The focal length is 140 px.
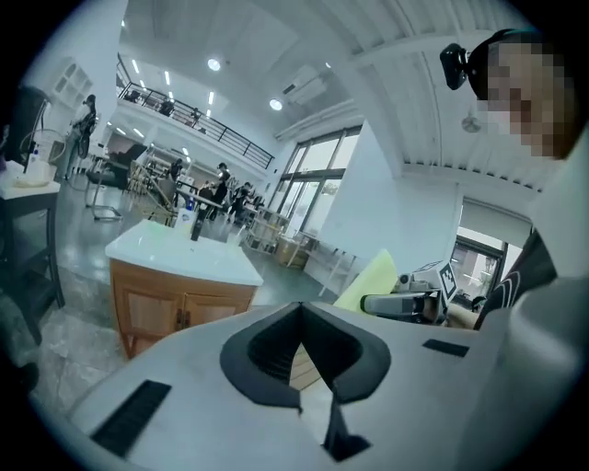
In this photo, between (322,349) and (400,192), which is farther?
(400,192)

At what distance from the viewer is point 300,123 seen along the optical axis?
4.461m

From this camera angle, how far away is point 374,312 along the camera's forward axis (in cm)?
16.6

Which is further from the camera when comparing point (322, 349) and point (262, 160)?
point (262, 160)

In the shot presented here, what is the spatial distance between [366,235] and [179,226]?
96.73 inches

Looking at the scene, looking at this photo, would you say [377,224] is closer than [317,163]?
Yes

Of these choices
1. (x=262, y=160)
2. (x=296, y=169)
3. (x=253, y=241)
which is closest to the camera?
(x=253, y=241)

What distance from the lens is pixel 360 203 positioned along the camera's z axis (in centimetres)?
249.9

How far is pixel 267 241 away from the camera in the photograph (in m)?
2.885

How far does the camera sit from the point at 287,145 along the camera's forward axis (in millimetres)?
5673

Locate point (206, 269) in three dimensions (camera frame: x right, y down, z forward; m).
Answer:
(-0.340, 0.130, 0.461)

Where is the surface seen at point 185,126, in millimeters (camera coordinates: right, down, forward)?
(-4222, -4097, 3600)

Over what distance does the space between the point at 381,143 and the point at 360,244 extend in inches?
64.39

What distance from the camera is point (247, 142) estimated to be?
5.039 m

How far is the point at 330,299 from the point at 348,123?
4.819 metres

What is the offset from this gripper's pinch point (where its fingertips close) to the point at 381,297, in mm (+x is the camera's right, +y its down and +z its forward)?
(111, 36, 60)

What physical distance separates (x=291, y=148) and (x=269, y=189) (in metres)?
2.108

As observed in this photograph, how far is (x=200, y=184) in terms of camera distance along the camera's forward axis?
4.356 metres

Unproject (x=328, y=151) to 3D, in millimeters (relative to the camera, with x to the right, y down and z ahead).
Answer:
(998, -2710, 4077)

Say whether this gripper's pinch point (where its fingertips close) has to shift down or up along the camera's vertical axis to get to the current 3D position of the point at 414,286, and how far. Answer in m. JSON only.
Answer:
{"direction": "down", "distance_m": 0.037}

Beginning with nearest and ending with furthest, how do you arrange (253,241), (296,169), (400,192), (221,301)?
(221,301)
(400,192)
(253,241)
(296,169)

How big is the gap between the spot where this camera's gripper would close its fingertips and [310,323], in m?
0.023

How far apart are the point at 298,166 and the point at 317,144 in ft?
3.443

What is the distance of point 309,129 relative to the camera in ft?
14.674

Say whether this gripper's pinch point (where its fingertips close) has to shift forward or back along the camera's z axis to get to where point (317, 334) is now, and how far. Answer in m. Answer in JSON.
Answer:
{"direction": "back", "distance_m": 0.028}

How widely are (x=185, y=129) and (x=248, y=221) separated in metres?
4.455

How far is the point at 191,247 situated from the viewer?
554 mm
